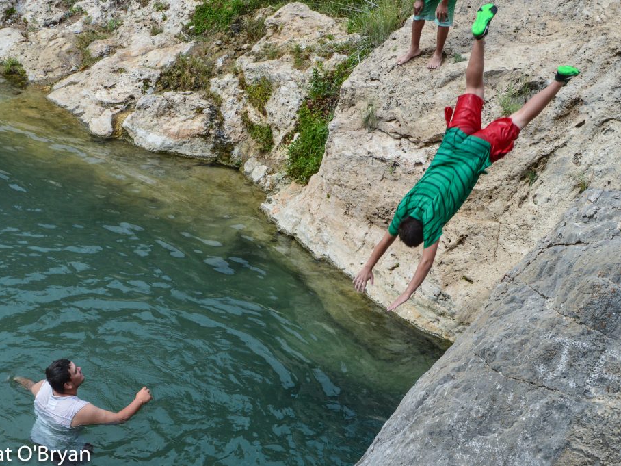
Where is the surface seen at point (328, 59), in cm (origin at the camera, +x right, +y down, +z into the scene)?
(37, -349, 1188)

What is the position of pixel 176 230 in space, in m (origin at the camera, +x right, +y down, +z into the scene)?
(-2.16, -0.04, 9.53)

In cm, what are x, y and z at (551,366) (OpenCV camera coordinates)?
(188, 104, 459)

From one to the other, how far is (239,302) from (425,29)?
5.85 metres

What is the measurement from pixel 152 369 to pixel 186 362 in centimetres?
39

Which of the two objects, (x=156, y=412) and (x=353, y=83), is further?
(x=353, y=83)

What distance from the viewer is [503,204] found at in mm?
8128

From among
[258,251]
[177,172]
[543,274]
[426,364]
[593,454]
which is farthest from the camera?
[177,172]

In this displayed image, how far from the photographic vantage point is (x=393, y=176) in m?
9.04

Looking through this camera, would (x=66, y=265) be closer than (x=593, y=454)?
No

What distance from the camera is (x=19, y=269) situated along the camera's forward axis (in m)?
7.89

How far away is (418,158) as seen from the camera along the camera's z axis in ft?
29.2

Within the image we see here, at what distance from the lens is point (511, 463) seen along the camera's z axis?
4290 millimetres

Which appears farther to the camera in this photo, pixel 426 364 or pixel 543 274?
pixel 426 364

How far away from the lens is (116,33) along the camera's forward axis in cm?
1527

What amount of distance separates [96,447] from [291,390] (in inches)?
84.8

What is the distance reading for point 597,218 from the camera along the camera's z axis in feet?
18.6

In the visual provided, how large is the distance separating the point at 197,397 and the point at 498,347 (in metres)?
3.37

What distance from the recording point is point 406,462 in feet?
15.2

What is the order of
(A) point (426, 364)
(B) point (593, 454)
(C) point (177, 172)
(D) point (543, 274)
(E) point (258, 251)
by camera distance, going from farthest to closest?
1. (C) point (177, 172)
2. (E) point (258, 251)
3. (A) point (426, 364)
4. (D) point (543, 274)
5. (B) point (593, 454)

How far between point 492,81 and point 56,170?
25.1ft

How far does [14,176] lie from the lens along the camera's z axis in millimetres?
10188

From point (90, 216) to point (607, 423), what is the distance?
7870mm
